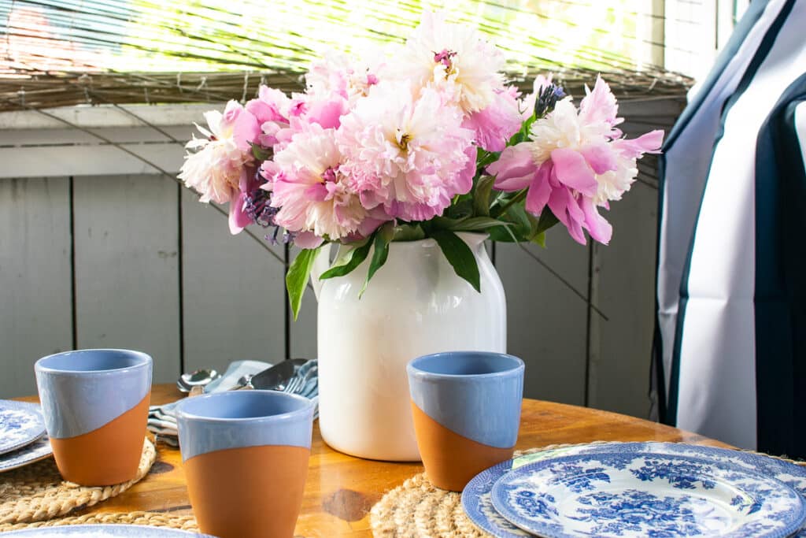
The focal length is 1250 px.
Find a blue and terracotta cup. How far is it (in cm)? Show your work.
Location: (464, 412)
Edge pixels: (449, 490), (477, 352)
Size in the image = sqrt((477 - 449)**2 + (490 - 352)**2) = 141 px
True size ~ 11.5 cm
Depth = focal length * true size / size in the image = 1250 * 11.5 / 141 = 102.0 cm
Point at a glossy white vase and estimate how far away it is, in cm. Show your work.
Location: (396, 339)
Edge pixels: (325, 441), (473, 235)
Size in the image = sqrt((473 - 325)**2 + (441 - 235)**2) = 254 px
True size ~ 23.2 cm
Depth = focal length * true size / size in the image = 1250 * 23.2 / 254 = 114.2 cm
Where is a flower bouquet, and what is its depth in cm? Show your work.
Location: (416, 154)
Edge pixels: (183, 166), (659, 146)
Size in the image = sqrt((659 - 183)**2 + (166 - 146)**2) = 476 px
True size ~ 40.8 cm
Depth = focal length * true size / size in the image = 1250 * 40.8 / 476 = 107.1 cm
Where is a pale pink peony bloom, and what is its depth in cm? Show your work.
Location: (576, 162)
Edge pixels: (526, 201), (662, 131)
Size in the image = sqrt((662 - 526)**2 + (201 - 131)**2) = 153 px
True size ~ 13.0 cm
Depth = focal length * true size / size in the image = 1250 * 13.0 / 153 = 106.2 cm
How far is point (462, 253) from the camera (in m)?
1.128
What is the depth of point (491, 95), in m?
1.068
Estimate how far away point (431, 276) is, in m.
1.139
